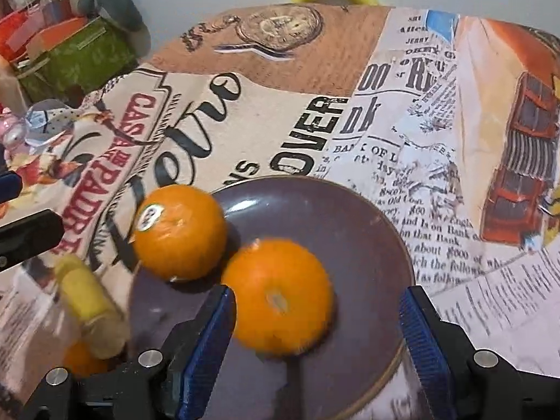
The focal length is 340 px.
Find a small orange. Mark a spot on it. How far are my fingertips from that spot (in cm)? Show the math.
Where the fingertips would meet: pixel (317, 304), depth ≈ 12.9 cm
Small orange: pixel (284, 293), depth ≈ 17.7 cm
Ahead = object depth - fingertip depth = 17.7 - 12.9 = 4.8 cm
Right of the fingertips ≈ -1.7 cm
Down from the fingertips ≈ 0.8 cm
Straight-line distance = √(ahead² + right² + down²) = √(4.8² + (-1.7)² + 0.8²) = 5.2 cm
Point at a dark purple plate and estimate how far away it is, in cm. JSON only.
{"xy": [272, 399], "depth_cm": 17.2}
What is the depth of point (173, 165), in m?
0.320
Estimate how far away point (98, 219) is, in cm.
28.7
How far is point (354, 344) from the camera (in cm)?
18.6
